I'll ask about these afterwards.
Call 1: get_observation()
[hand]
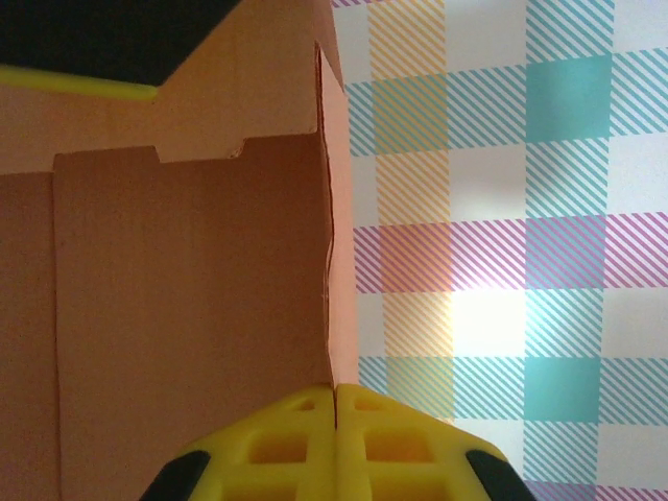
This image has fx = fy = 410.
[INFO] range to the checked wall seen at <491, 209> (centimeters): 49.0
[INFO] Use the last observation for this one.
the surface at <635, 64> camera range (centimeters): 43.7
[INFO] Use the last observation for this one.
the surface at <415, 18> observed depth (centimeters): 46.8
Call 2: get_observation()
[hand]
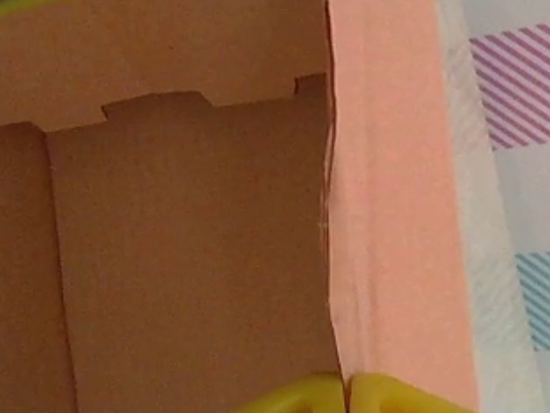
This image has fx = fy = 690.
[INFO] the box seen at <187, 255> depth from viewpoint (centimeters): 15.8
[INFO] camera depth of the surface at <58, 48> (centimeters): 13.4
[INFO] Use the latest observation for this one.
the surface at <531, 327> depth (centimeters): 55.6
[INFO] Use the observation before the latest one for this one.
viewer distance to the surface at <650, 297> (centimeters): 47.4
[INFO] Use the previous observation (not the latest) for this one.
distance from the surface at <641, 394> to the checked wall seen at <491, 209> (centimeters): 29.1
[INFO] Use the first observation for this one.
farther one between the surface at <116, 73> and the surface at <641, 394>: surface at <641, 394>
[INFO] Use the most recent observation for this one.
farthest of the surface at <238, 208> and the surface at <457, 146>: surface at <457, 146>
